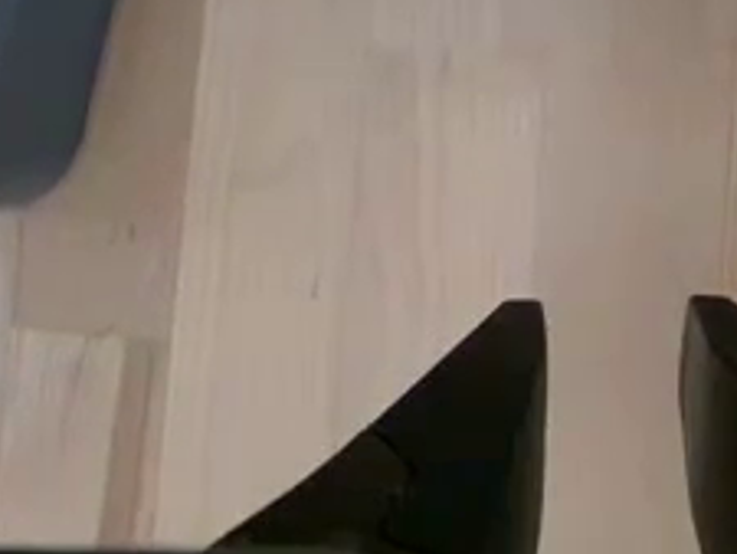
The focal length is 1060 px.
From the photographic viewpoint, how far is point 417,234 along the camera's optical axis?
0.898 feet

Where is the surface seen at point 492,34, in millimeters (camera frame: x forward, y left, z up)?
(268, -32, 62)

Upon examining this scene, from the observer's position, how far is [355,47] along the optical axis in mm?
279

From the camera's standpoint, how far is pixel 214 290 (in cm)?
29.1

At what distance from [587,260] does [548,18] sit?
0.06m

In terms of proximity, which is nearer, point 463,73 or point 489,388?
point 489,388

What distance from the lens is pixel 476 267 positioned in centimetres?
26.9

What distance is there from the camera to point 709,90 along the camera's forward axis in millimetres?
251

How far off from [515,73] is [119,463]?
0.483 feet

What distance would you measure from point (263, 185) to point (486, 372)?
0.675 ft

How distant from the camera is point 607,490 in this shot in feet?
0.85

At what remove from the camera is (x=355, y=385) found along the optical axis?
27.9 centimetres

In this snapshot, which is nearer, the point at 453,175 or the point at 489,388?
the point at 489,388

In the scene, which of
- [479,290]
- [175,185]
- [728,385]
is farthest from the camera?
[175,185]

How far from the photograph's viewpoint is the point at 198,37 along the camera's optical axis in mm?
292

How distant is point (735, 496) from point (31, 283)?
25.5 centimetres

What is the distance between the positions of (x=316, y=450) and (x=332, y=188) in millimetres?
68

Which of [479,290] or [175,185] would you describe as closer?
[479,290]

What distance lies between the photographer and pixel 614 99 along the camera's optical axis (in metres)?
0.26

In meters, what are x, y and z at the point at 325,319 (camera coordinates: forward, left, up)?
(0.281, 0.010, -0.010)

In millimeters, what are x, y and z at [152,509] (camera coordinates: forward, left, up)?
(296, 55, -60)

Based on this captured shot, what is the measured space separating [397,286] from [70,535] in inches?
4.41

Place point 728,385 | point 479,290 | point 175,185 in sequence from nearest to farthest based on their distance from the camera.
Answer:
point 728,385, point 479,290, point 175,185
